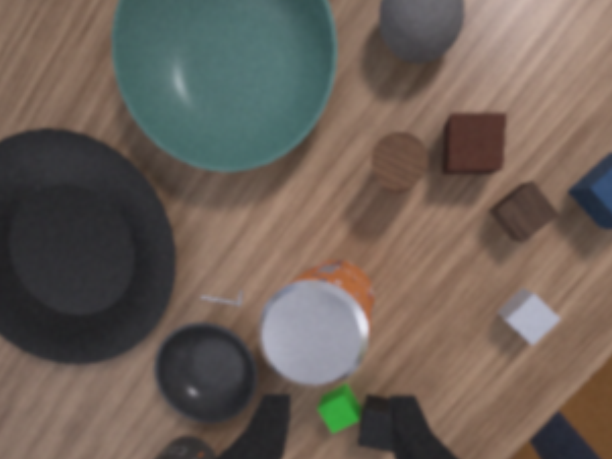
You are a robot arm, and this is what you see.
Question: Find the distance between point (501,323) and the camera. Give it in mm.
Answer: 339 millimetres

Question: Find the distance between the bowl near (206,372) and the camera. Give it in mm.
Answer: 386 millimetres

Question: Find the distance between the cube near (340,409) and the camera. Give it in mm.
Answer: 342 millimetres

Question: Find the distance between point (352,212) and the camera. Give it in mm.
Answer: 361 millimetres

Question: Find the distance between point (604,171) and the camera. Give it in mm.
Answer: 291 millimetres

Question: Find the distance between the can near (318,325) and the camera. Give it in mm.
Answer: 245 millimetres

Question: what depth is the cylinder near (399,161) at
Give it in mm.
Answer: 297 millimetres

Question: Need depth of the block near (529,315) from the camera. Give it in mm.
Answer: 308 millimetres

